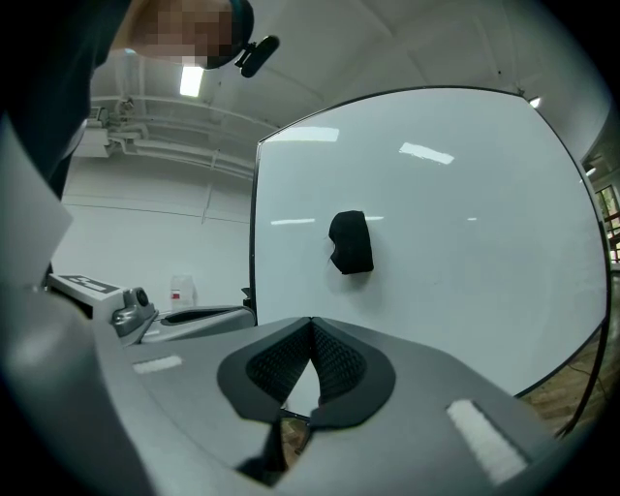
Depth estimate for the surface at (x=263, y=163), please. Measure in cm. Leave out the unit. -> 46
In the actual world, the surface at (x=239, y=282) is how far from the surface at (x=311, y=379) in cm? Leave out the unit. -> 209
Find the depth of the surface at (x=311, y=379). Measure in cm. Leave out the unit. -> 27
